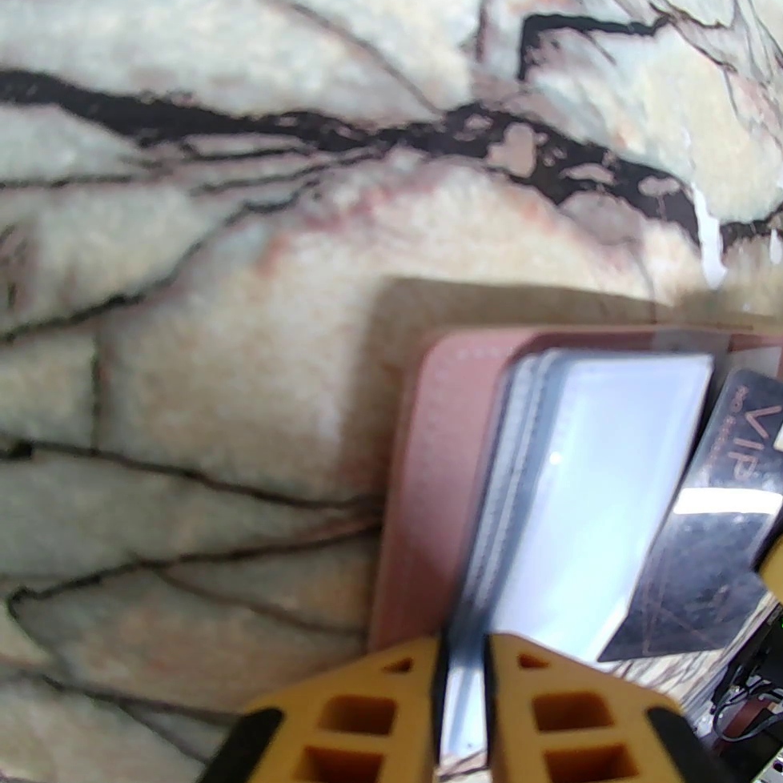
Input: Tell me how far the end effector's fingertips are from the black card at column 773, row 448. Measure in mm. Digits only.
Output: 86
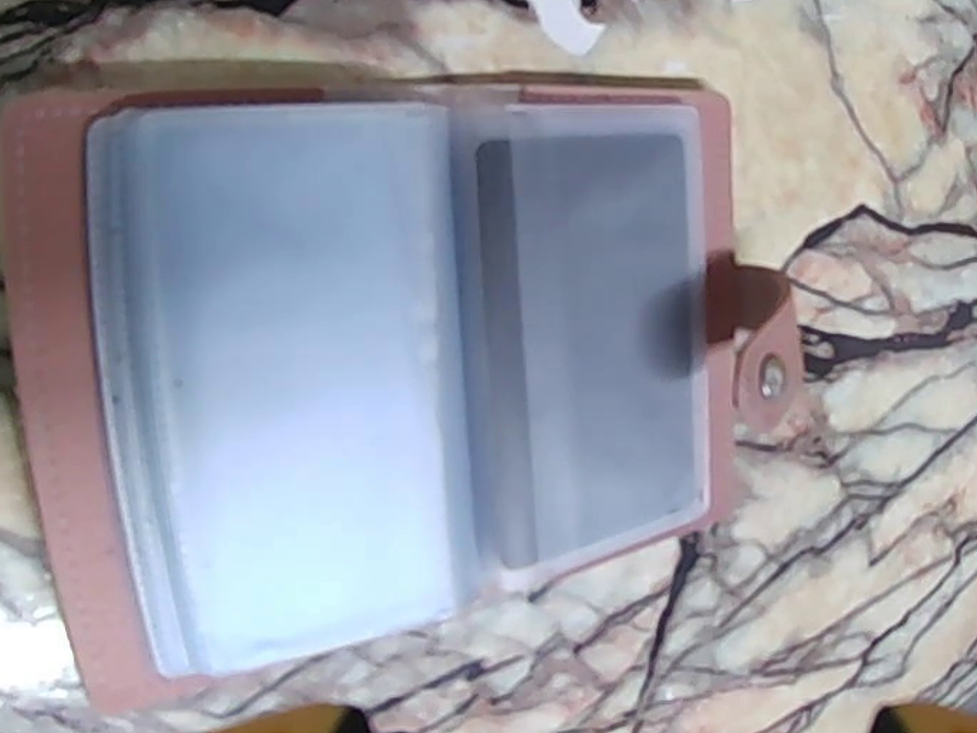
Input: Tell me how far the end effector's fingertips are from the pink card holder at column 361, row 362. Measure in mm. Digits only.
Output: 82
